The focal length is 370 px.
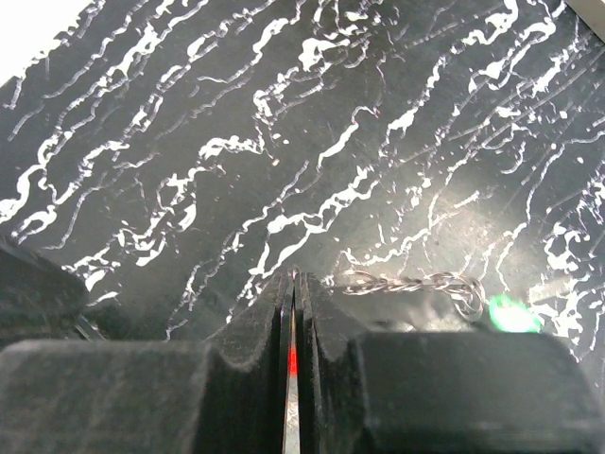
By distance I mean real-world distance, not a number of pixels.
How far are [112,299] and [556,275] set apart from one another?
1.332ft

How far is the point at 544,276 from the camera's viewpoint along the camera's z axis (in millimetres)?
326

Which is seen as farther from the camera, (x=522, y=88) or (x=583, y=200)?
(x=522, y=88)

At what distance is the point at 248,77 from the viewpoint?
0.395m

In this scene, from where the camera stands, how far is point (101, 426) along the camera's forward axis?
29 millimetres

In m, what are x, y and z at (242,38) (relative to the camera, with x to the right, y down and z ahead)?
(-0.067, -0.211, 0.407)

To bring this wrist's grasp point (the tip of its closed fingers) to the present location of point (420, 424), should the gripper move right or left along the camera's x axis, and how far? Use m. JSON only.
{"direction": "right", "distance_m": 0.018}

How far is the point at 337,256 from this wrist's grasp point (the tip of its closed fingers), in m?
0.198

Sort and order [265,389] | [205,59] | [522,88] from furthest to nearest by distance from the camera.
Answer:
[205,59]
[522,88]
[265,389]

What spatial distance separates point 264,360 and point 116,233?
34.5cm

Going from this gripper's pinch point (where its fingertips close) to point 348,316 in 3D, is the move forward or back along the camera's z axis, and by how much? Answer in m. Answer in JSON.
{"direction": "back", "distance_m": 0.054}

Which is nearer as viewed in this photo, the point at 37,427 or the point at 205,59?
the point at 37,427

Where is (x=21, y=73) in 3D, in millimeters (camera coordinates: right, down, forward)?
(-321, -179, 418)

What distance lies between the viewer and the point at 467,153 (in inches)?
14.07

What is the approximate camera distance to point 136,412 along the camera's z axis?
30mm

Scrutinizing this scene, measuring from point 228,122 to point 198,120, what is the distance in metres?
0.033

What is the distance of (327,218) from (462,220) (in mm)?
125

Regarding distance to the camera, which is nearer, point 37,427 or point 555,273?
point 37,427

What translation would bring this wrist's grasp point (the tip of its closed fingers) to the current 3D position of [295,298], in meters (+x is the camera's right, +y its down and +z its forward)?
(0.006, 0.005, -0.030)

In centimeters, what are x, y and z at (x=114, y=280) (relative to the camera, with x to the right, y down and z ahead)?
(-18.0, 4.8, 35.4)

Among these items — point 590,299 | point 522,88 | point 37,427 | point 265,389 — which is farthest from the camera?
point 522,88

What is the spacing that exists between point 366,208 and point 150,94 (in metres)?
0.262

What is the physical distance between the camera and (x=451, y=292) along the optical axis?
329 millimetres

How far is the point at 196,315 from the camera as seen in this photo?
0.340 meters

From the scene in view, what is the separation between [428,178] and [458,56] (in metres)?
0.140

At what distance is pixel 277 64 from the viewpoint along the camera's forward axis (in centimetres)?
39.6

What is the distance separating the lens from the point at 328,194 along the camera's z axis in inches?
14.08
